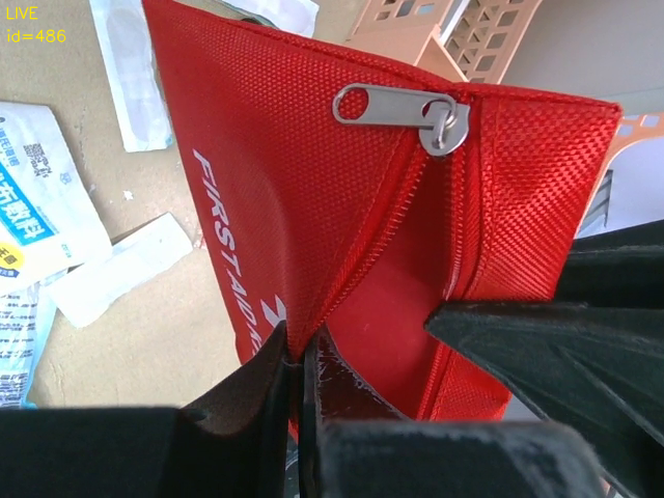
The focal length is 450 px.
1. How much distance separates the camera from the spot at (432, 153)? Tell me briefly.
3.8 inches or so.
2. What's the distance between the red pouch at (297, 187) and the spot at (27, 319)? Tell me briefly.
8.8 inches or so.
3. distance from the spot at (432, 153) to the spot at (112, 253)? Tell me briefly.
~9.6 inches
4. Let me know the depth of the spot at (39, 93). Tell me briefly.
9.4 inches from the camera.
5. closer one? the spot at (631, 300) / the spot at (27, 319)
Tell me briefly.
Pretty sure it's the spot at (631, 300).
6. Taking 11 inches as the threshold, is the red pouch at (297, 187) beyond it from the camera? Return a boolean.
False
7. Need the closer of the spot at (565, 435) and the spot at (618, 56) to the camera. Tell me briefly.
The spot at (565, 435), by the look of it.
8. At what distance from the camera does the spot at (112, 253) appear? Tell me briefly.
11.0 inches, roughly.
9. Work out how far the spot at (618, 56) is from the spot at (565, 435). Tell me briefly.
About 13.5 inches.
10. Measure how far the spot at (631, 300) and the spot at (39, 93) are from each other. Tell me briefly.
About 11.3 inches.
